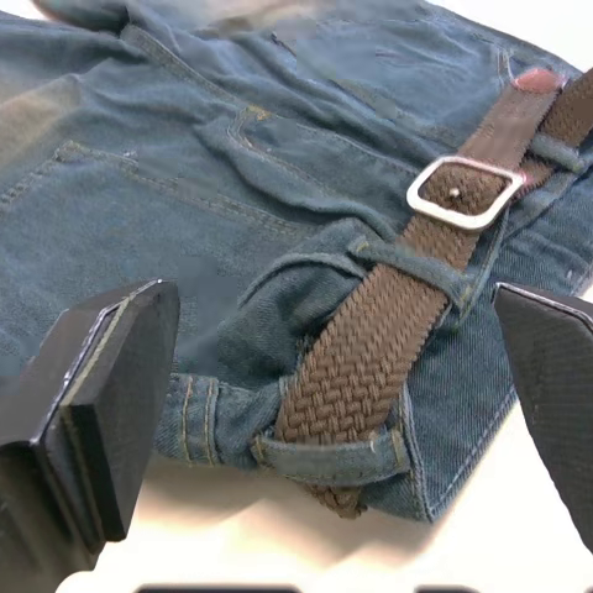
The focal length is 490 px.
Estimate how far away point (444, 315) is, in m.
0.181
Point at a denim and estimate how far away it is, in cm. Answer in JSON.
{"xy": [226, 148], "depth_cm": 27.2}
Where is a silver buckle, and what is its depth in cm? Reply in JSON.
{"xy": [465, 221], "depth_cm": 20.6}
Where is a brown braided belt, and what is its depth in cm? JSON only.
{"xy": [344, 389], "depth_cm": 15.3}
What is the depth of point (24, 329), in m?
0.194
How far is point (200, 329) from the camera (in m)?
0.197
